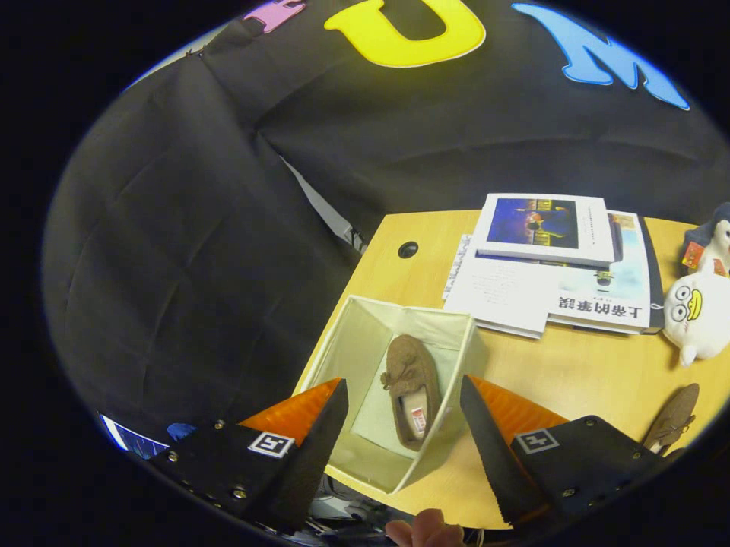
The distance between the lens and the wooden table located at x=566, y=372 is 25.9 cm.
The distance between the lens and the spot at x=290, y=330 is 97.1 cm.
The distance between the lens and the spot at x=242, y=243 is 80.6 cm.
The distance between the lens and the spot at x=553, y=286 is 29.3 cm.
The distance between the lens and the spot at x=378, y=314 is 39.6 cm.
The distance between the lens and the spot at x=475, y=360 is 27.5 cm.
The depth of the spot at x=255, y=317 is 87.0 cm.
